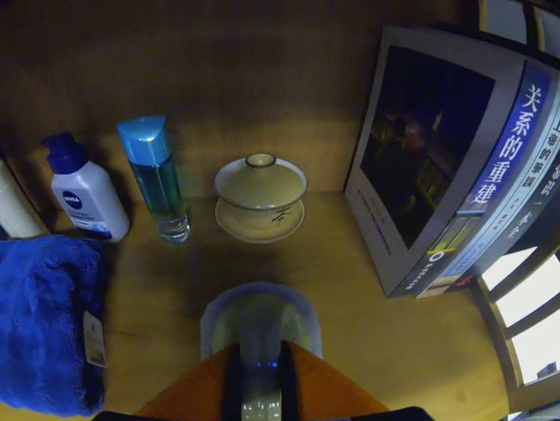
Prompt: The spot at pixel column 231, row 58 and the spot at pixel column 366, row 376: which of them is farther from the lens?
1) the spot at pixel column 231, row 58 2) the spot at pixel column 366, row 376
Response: 1

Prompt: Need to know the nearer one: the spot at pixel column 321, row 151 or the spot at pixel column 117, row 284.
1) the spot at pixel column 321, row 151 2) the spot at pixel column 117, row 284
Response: 2

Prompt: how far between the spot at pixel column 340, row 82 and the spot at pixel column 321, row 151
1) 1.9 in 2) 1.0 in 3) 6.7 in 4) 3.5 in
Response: 4

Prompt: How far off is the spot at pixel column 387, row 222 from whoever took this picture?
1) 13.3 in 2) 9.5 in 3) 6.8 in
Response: 2

